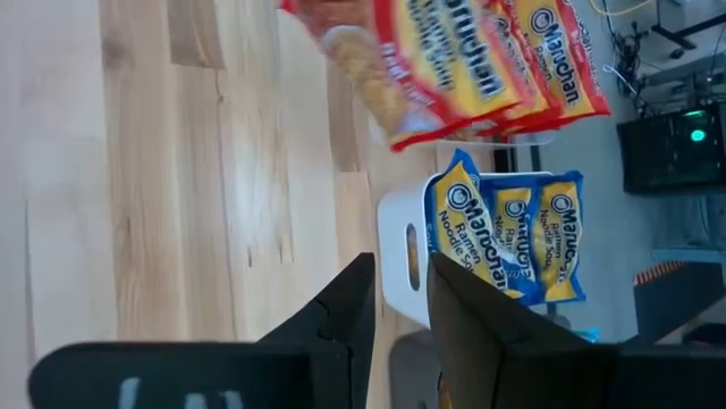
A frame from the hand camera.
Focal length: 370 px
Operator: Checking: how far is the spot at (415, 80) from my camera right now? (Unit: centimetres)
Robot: Maybe 24.3 centimetres.
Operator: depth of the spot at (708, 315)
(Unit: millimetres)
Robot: Estimated at 2717 millimetres.
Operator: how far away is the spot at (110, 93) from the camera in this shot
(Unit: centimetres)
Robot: The depth is 25.7 centimetres.
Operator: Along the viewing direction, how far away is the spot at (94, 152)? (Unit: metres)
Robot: About 0.250 metres from the camera.
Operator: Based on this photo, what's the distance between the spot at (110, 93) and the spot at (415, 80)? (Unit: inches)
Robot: About 8.4 inches.
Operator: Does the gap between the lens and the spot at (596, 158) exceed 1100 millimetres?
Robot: yes
